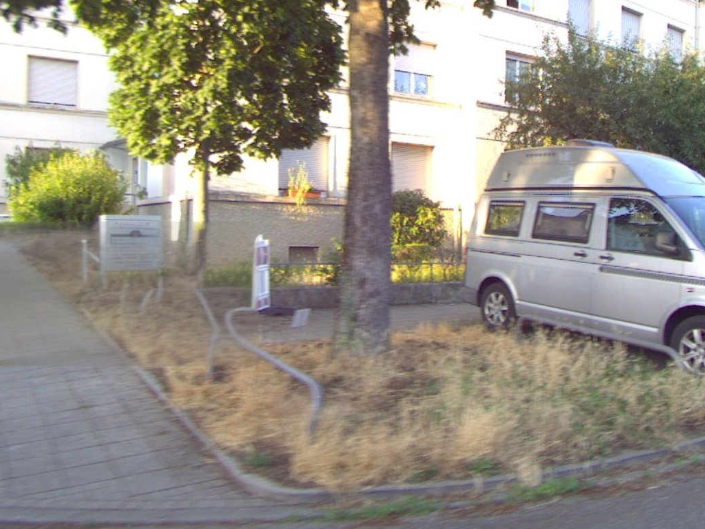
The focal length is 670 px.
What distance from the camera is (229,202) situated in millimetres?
17396

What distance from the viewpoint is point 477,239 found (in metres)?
9.53

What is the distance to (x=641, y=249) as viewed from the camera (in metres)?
7.19

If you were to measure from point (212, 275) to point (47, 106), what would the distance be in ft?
55.5

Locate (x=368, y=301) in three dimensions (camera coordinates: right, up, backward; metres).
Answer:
(0.16, -0.34, -6.58)

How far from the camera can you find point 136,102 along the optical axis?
452 inches

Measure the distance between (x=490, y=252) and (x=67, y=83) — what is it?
1943 centimetres

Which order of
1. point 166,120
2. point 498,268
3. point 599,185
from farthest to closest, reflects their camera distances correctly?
point 166,120
point 498,268
point 599,185

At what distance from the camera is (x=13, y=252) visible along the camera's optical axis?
7140 mm

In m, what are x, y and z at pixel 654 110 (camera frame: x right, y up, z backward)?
(7.18, 3.53, -15.77)

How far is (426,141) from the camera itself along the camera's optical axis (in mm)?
20560

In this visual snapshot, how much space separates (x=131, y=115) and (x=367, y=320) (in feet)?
23.9

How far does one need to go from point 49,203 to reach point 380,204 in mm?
10064

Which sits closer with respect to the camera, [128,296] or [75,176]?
[128,296]

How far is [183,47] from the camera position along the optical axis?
10.7 metres

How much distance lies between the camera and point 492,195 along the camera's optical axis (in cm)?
937

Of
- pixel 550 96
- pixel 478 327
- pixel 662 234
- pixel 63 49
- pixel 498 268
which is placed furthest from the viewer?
pixel 63 49

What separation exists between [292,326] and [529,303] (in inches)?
119

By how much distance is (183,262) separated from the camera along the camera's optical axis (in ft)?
26.4

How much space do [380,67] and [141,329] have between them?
5019 millimetres

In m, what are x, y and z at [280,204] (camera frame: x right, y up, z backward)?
(-1.94, 1.56, -18.11)

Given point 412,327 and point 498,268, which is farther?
point 498,268

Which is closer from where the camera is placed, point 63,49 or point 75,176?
point 75,176
